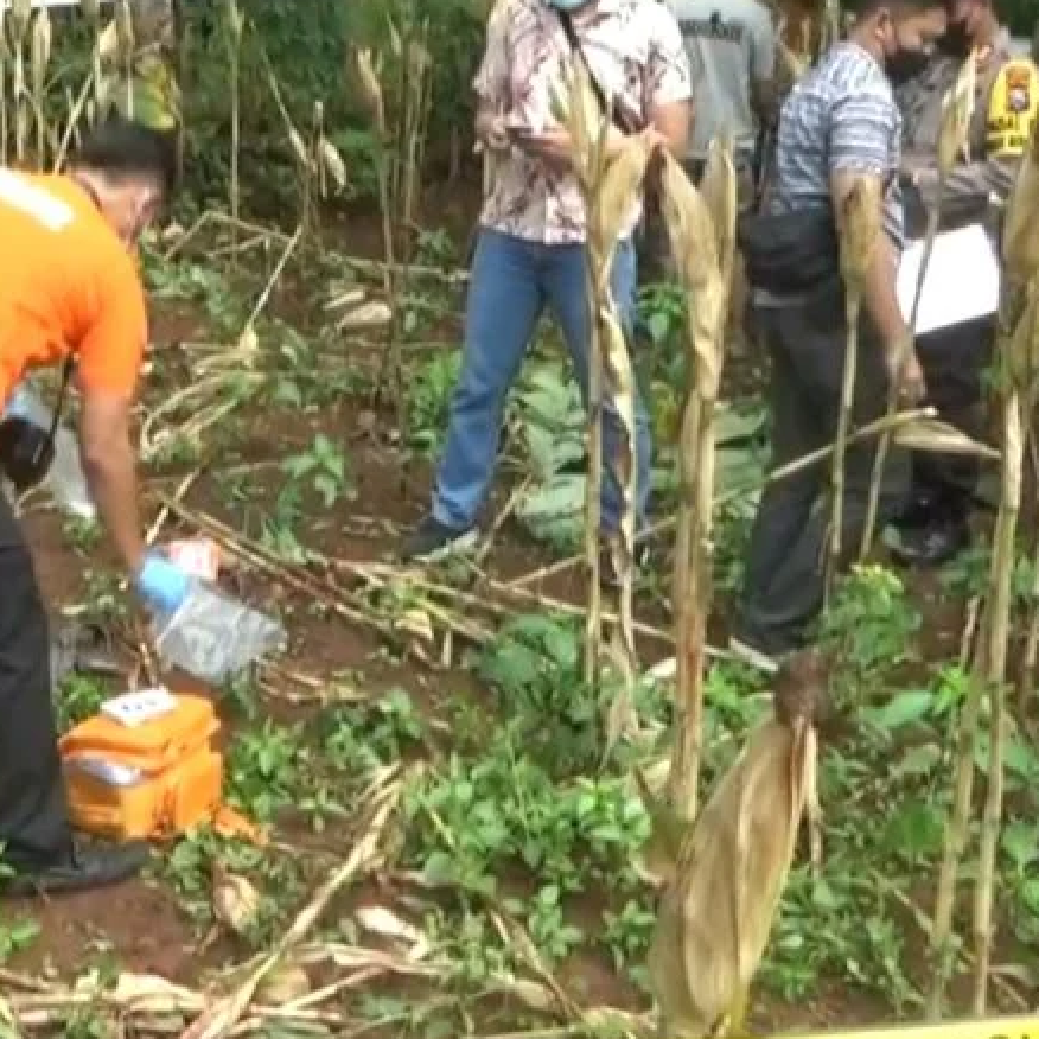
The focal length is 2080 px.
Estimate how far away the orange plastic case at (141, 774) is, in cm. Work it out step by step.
Endpoints: (62, 765), (223, 765)
Real size ≈ 26.5 cm
Apparent size = 223 - 62 = 161 px
Depth = focal length × real size / apparent size = 2080 × 26.5 / 161 = 342.4 cm
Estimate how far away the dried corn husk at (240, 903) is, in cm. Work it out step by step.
Endpoints: (215, 861), (245, 936)
Real size ≈ 12.6 cm
Apparent size = √((245 - 215)² + (936 - 861)²) = 81 px
Depth = focal length × real size / apparent size = 2080 × 12.6 / 81 = 323.6 cm
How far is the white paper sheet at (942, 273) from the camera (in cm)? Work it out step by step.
Endpoints: (897, 294), (1000, 266)
Real size ≈ 22.3 cm
Apparent size = √((1000 - 897)² + (294 - 266)²) = 107 px
Depth = focal length × real size / apparent size = 2080 × 22.3 / 107 = 433.5 cm
